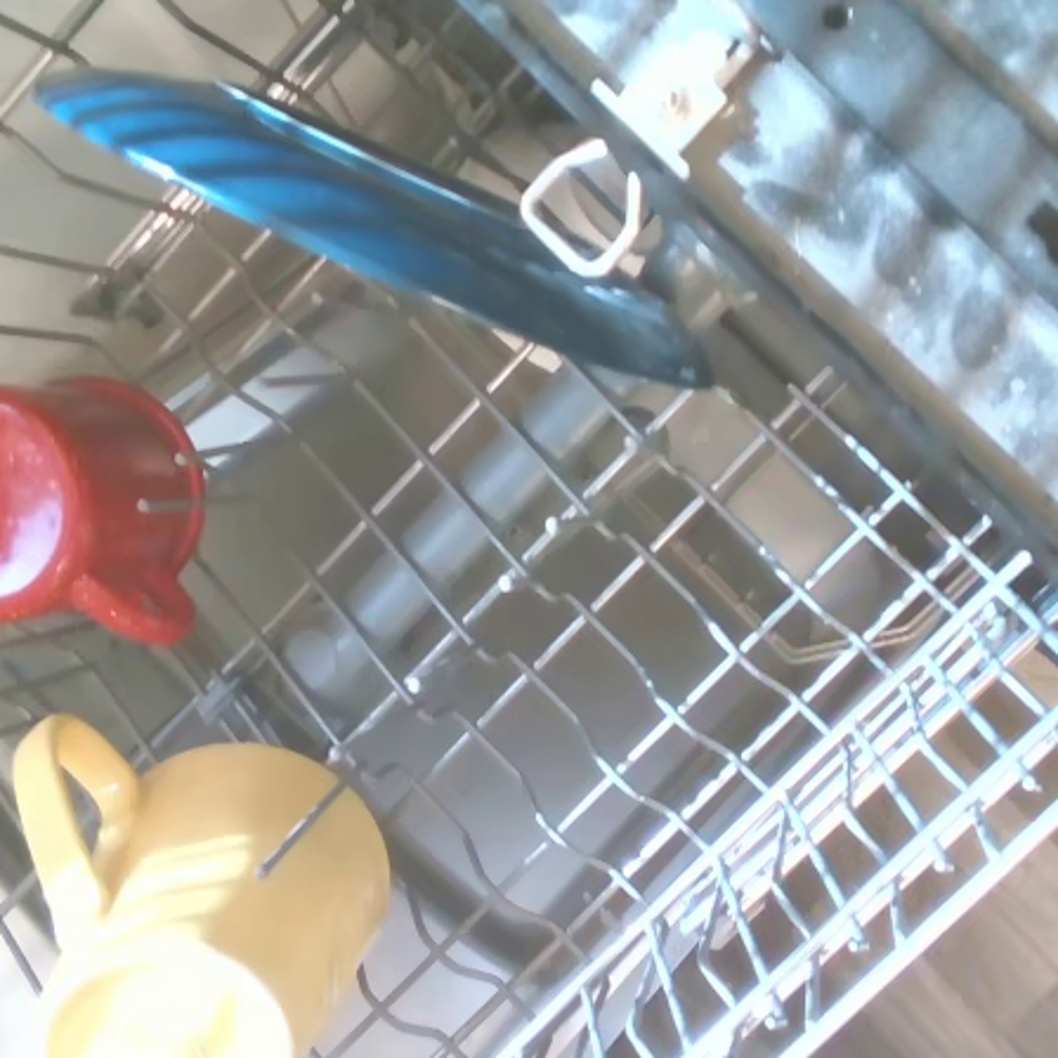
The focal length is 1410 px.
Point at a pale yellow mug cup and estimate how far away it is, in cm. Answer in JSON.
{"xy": [190, 924], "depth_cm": 44.0}
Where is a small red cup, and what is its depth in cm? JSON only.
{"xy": [10, 506], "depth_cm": 47.9}
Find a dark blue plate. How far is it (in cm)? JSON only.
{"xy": [374, 204], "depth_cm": 38.5}
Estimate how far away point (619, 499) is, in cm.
56.1
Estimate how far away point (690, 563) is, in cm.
55.4
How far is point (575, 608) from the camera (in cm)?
56.9
